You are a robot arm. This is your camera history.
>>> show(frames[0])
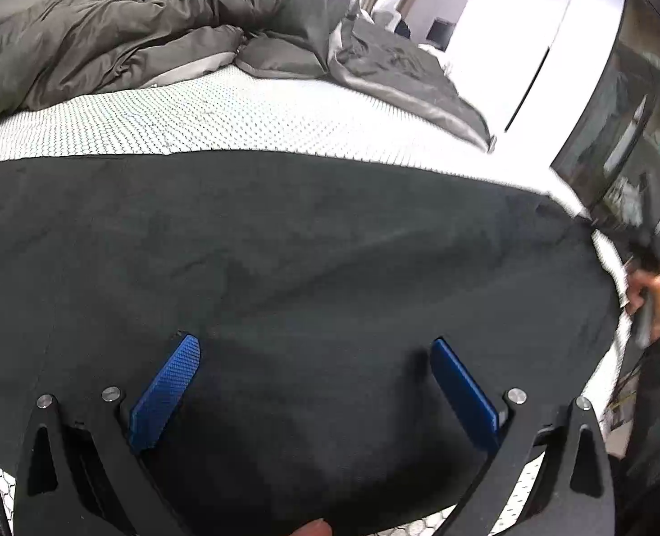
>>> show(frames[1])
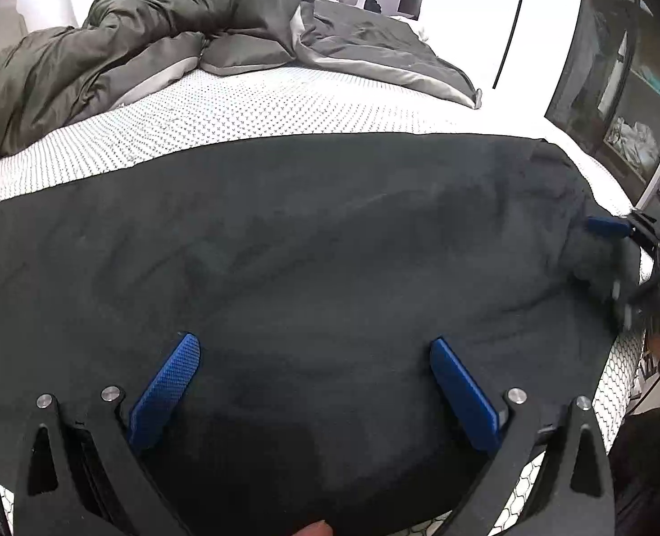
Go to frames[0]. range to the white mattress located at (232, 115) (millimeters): 333
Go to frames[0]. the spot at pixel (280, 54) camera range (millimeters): 467
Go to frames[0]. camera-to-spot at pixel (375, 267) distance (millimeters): 184
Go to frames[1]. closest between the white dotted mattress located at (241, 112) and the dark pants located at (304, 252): dark pants
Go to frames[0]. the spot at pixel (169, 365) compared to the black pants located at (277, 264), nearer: spot at pixel (169, 365)
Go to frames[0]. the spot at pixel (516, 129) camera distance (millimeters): 1766
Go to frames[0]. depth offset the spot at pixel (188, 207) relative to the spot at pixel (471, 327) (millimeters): 25
